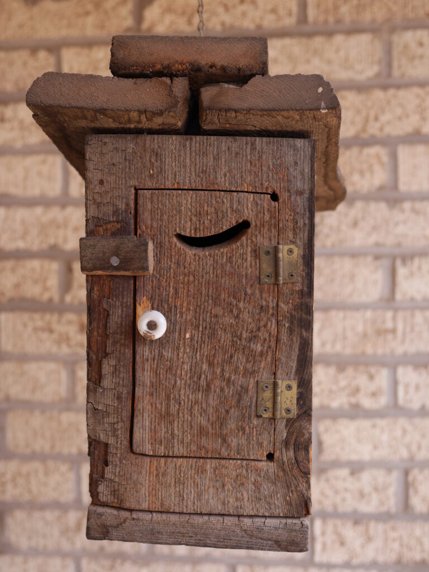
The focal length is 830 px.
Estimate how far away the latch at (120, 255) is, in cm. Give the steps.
Opposite edges: (79, 255), (153, 255)
Physical size ≈ 4.9 cm
Size in the image = 153 - 79 = 74 px
Depth = focal length · physical size / size in the image = 830 · 4.9 / 74 = 55.0 cm
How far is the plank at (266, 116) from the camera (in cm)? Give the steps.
Opposite edges: (200, 125), (340, 125)
Physical size ≈ 10.5 cm
Size in the image = 340 - 200 = 140 px
Depth = focal length · physical size / size in the image = 830 · 10.5 / 140 = 62.2 cm
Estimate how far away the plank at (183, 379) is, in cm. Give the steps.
Opposite edges: (200, 136), (200, 514)
Physical size ≈ 26.1 cm
Size in the image = 514 - 136 = 378 px
Depth = focal length · physical size / size in the image = 830 · 26.1 / 378 = 57.3 cm
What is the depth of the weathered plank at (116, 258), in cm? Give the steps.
Opposite edges: (79, 255), (153, 255)
Physical size ≈ 4.9 cm
Size in the image = 153 - 79 = 74 px
Depth = focal length · physical size / size in the image = 830 · 4.9 / 74 = 55.0 cm
